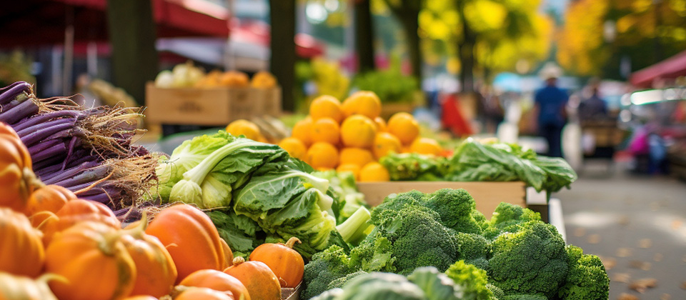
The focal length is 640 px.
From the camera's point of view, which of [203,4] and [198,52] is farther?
[198,52]

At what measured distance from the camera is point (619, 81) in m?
58.4

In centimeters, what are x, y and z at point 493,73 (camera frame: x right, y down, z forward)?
(1509, -770, 6444)

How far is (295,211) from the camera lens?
3291mm

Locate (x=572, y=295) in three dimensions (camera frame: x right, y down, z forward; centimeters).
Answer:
(96, 61, 266)

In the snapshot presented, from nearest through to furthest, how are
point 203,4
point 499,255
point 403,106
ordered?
point 499,255 → point 403,106 → point 203,4

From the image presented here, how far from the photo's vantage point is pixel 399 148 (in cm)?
533

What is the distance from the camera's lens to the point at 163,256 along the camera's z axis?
1.97m

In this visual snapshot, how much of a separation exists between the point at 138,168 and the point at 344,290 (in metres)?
1.36

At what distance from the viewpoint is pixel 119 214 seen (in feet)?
8.70

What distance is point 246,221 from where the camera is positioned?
11.1 ft

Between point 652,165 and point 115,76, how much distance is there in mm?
13792

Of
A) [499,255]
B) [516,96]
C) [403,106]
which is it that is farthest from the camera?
[516,96]

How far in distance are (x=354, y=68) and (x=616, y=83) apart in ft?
154

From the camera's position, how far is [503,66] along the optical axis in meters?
61.9

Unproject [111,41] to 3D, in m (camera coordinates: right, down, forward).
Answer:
(-2.60, -1.22, 7.30)

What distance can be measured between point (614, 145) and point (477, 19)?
57.5ft

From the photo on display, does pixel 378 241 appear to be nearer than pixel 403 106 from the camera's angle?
Yes

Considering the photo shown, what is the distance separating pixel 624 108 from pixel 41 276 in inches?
1403

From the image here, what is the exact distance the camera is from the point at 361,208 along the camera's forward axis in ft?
11.9

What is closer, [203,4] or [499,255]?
[499,255]

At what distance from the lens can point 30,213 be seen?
1886 millimetres

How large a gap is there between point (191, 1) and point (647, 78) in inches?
810
